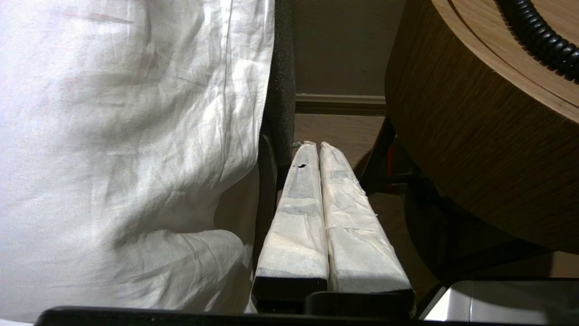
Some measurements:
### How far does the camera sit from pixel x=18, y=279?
Approximately 5 in.

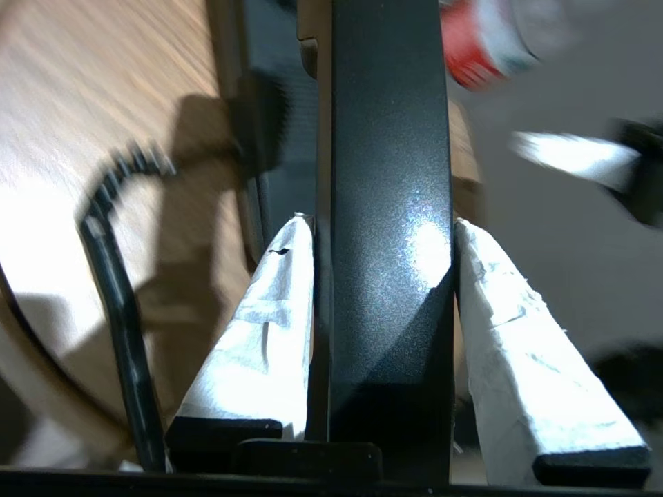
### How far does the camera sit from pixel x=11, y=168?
Approximately 9 in.

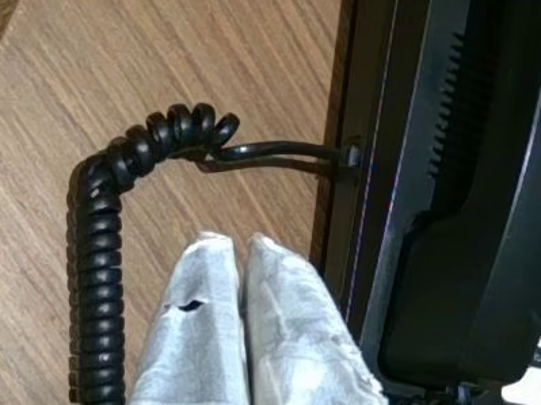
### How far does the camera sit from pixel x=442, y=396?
Approximately 12 in.

